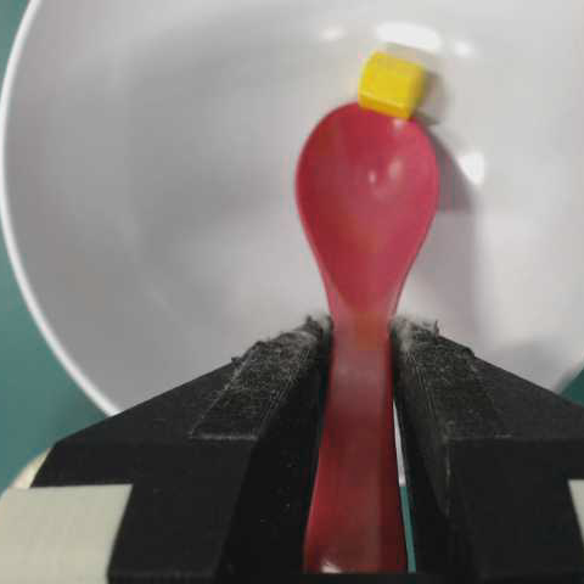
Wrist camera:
1. Grasp planning: width of the block?
1. 2 centimetres
2. 4 centimetres
3. 14 centimetres
4. 7 centimetres
1.
